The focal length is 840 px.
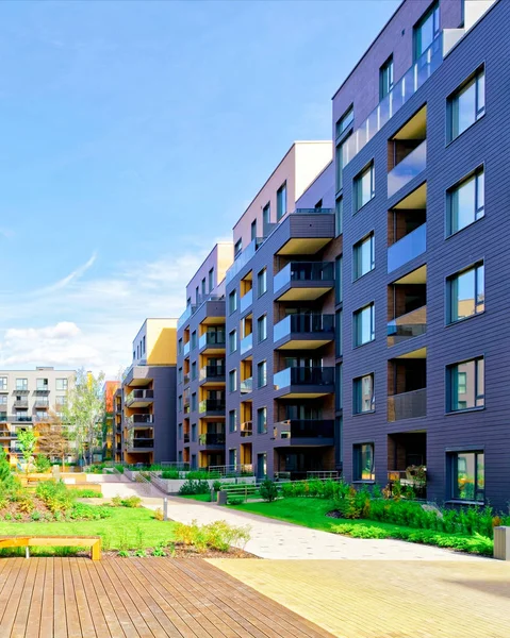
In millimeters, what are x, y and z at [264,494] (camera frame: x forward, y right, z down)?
(34969, 397, 7301)

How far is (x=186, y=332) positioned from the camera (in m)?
77.6

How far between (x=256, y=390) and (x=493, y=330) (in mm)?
29866

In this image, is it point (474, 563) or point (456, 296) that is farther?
point (456, 296)

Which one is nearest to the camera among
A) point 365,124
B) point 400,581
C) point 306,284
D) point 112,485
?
point 400,581

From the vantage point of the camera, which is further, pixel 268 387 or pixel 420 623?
pixel 268 387

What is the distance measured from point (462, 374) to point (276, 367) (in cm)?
2273

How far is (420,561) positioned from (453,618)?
19.1 feet

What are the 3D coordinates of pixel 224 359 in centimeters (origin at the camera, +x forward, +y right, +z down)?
(6906, -253, 335)

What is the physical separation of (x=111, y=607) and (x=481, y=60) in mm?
19159

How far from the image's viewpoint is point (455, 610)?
10805 mm

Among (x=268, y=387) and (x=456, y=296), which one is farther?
(x=268, y=387)

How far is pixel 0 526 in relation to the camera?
72.0ft

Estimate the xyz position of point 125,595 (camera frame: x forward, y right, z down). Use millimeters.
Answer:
(11352, -1747, 3730)

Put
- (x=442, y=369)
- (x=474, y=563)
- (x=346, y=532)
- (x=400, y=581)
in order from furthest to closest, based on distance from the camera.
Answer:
(x=442, y=369) > (x=346, y=532) > (x=474, y=563) > (x=400, y=581)

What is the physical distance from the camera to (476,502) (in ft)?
76.4

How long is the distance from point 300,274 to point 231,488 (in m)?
11.4

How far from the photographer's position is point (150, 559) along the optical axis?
15.2m

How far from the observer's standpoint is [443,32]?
26.3m

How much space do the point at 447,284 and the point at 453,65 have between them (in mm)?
6668

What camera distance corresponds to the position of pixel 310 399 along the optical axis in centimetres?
4650

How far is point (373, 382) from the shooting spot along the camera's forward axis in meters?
32.8

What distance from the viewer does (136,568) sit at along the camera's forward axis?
46.2 feet
